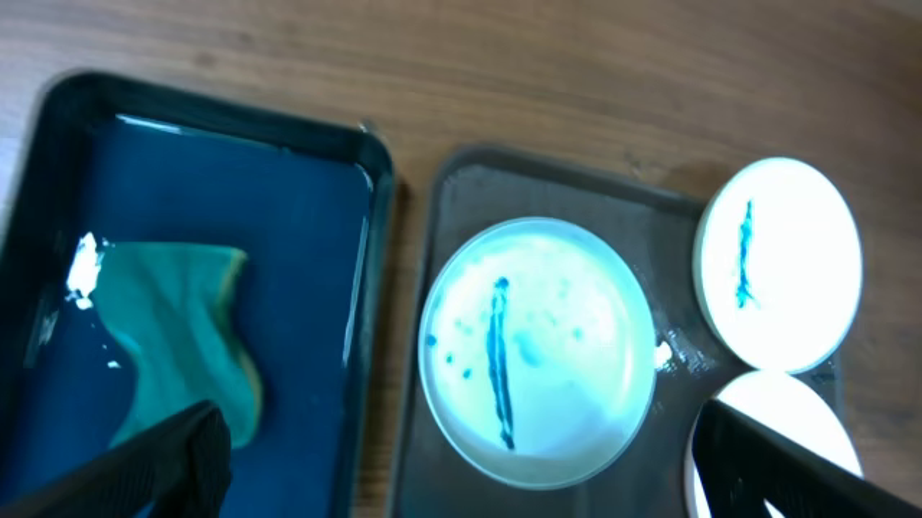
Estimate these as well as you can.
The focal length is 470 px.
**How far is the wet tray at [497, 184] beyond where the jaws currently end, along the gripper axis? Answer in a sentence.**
Counting only the direction the gripper points, the wet tray at [497, 184] is ahead of the jaw tips by 0.274 m.

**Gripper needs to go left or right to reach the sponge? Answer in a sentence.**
To center on the sponge, the arm must translate left.

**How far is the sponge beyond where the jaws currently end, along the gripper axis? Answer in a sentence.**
For the fingertips to be even with the sponge, the arm must advance 0.147 m.

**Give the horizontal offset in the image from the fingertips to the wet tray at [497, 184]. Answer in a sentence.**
Lining my fingers up with the wet tray at [497, 184] takes a sideways move of 0.026 m to the right.

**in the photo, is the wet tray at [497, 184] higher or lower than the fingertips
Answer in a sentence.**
The wet tray at [497, 184] is higher in the photo.

